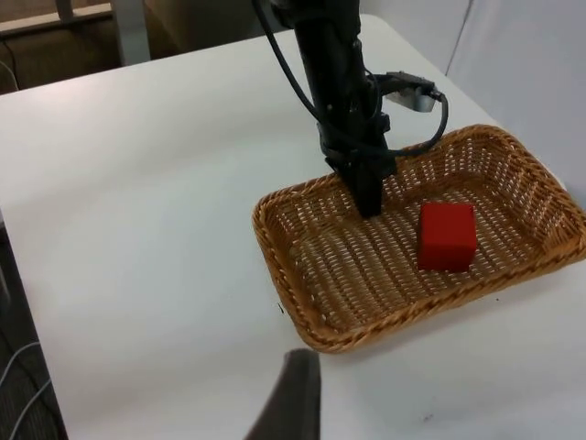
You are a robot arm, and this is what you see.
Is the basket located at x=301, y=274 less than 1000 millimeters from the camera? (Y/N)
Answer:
Y.
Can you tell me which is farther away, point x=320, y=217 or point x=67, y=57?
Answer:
Point x=67, y=57.
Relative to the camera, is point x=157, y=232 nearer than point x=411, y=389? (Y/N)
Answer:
N.
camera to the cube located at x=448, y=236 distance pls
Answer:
592 millimeters.
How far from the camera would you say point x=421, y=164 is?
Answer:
671 millimeters.
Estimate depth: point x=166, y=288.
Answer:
617 millimeters.
